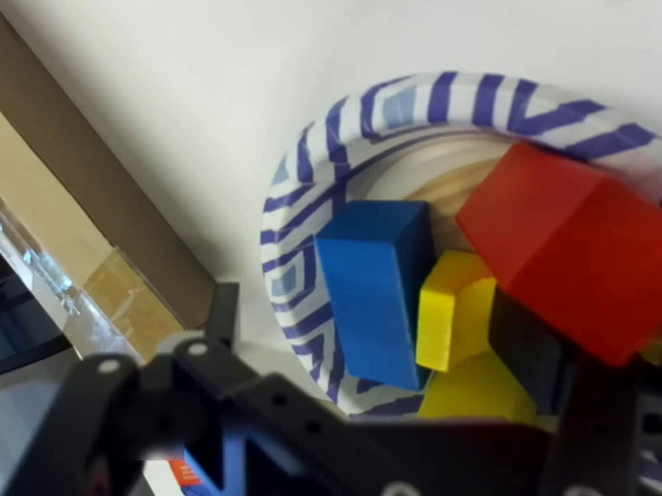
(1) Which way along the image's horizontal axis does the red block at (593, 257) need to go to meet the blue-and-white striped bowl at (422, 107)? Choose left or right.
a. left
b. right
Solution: a.
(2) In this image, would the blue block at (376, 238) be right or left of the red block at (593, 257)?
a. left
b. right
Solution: a.
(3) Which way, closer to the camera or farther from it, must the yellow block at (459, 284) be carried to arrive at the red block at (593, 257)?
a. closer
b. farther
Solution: a.
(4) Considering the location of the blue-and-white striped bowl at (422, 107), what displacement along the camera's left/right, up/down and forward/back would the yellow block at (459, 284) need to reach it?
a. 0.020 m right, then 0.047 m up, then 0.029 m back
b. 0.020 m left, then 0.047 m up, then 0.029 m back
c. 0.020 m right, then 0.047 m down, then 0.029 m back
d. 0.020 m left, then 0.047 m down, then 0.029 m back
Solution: b.
